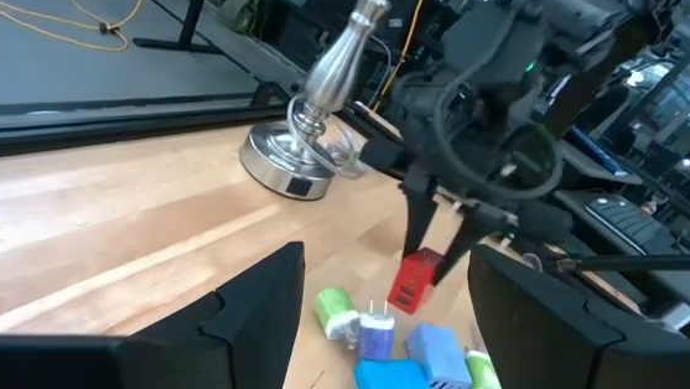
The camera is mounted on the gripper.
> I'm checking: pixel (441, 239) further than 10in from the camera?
yep
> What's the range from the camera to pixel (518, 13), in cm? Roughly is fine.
28cm
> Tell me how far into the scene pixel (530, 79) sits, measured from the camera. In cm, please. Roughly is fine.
27cm
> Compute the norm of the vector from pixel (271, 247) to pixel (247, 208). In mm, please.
57mm
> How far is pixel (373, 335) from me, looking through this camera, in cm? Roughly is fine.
34cm
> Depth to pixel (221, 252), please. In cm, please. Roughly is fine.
37cm
